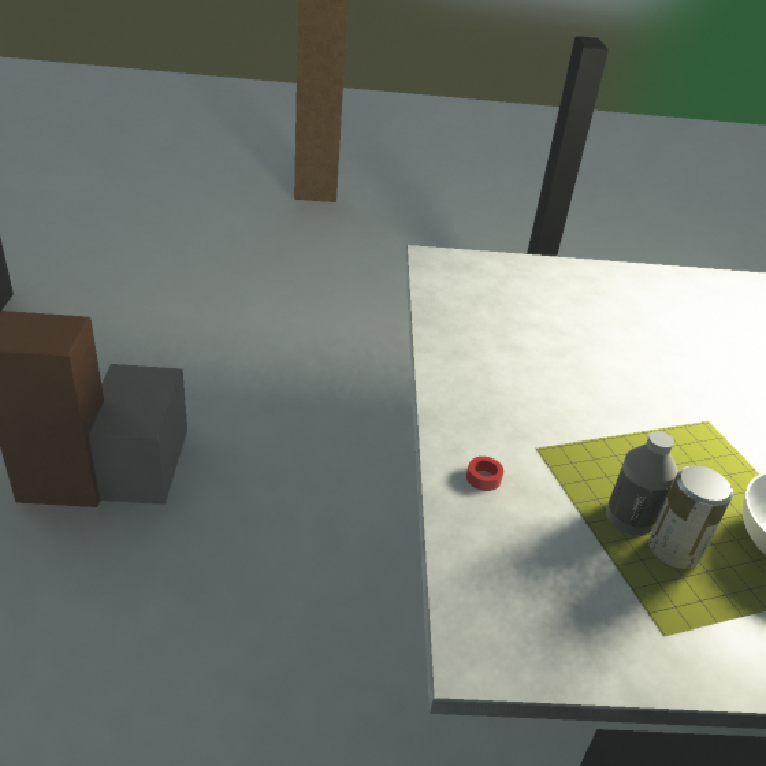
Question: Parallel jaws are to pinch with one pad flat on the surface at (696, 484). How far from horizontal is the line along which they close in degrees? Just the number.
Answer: 89

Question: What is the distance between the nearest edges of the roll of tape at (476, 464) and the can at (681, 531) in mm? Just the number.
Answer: 203

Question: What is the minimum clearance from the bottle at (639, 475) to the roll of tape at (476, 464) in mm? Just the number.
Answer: 143

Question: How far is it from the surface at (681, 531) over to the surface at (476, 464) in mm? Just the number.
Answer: 277

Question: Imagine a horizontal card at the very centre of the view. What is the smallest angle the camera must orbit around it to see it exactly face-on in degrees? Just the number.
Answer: 53

